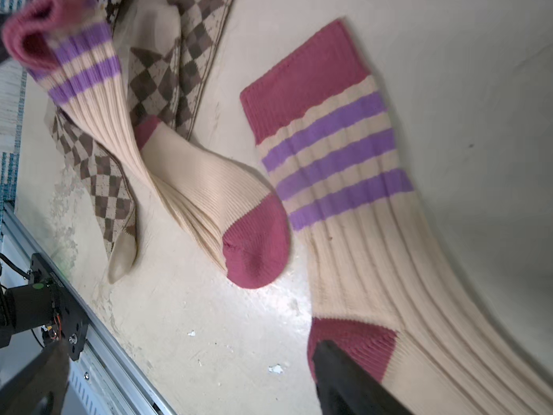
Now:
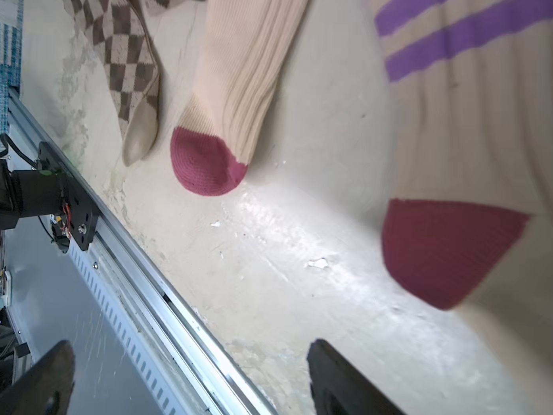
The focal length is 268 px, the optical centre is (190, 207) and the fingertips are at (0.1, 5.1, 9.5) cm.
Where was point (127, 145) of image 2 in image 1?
[111, 266]
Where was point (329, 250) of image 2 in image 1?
[281, 357]
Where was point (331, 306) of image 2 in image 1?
[292, 409]
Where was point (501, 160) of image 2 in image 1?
[369, 291]
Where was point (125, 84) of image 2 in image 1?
[108, 212]
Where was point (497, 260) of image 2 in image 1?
[385, 369]
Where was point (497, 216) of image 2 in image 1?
[378, 332]
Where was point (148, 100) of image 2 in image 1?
[127, 230]
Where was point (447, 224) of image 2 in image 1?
[347, 341]
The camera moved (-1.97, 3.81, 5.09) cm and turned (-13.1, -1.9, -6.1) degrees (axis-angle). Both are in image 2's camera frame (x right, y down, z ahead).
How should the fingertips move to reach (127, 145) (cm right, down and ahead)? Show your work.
Match in image 1: (111, 266)
Lens distortion: small, but non-square pixels can throw off triangulation
Depth by eye ≈ 23.6 cm
Right of the camera ≈ -5.5 cm
Down from the camera ≈ -5.1 cm
Offset = (right, down, depth) - fingertips = (-5.5, -5.1, 23.6) - (0.1, 5.1, 9.5) = (-5.6, -10.2, 14.1) cm
Between the fingers? no
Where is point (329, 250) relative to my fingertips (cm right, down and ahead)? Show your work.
Match in image 1: (281, 357)
Lens distortion: small
With the camera's turn undone = (281, 357) rotated by (13.1, 1.9, 6.1) degrees = (270, 294)
Shift in x = 270 - 329 = -59 px
Pixels from centre = 270 - 190 = 80 px
Depth = (focal length · move right - pixels from centre · move ahead) / shift = (268 · (-1.97) - 80 · 5.09) / (-59) = (-527.96 - 407.2) / (-59) = -935.16 / (-59) = 15.9 cm
Right of the camera = (x - centre x) · depth / focal length = (329 - 190) · 15.9 / 268 = 8.2 cm
Down from the camera = (y - centre y) · depth / focal length = (250 - 207) · 15.9 / 268 = 2.6 cm
Offset = (right, down, depth) - fingertips = (8.2, 2.6, 15.9) - (0.1, 5.1, 9.5) = (8.1, -2.5, 6.4) cm
Between the fingers? no
